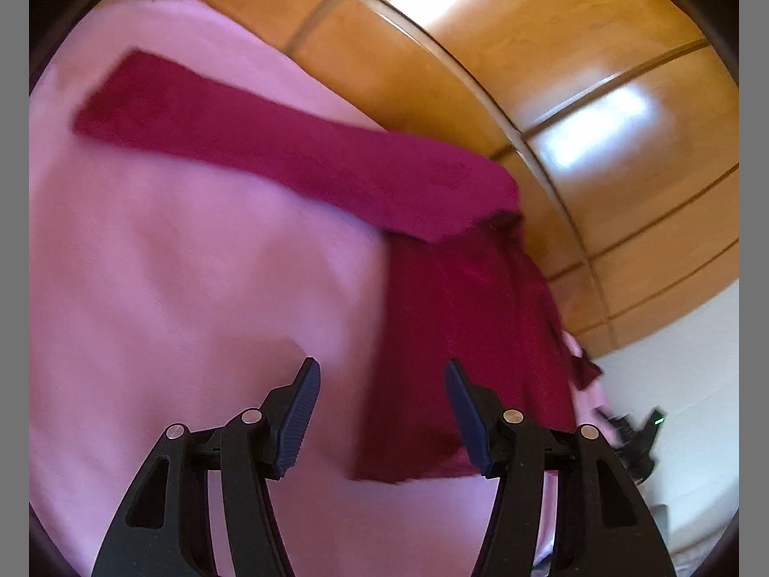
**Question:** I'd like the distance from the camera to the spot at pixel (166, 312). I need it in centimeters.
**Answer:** 7.8 cm

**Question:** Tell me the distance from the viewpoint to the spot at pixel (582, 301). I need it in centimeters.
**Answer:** 74.8 cm

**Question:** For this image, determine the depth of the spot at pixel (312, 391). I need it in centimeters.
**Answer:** 10.1 cm

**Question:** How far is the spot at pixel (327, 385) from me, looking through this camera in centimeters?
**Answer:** 11.7 cm

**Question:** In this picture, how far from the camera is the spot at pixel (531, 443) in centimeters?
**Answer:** 6.0 cm

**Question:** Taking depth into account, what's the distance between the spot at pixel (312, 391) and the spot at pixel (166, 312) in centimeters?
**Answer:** 6.5 cm

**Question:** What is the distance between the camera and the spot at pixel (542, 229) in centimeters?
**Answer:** 56.7 cm

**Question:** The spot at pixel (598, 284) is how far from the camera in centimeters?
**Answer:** 67.4 cm

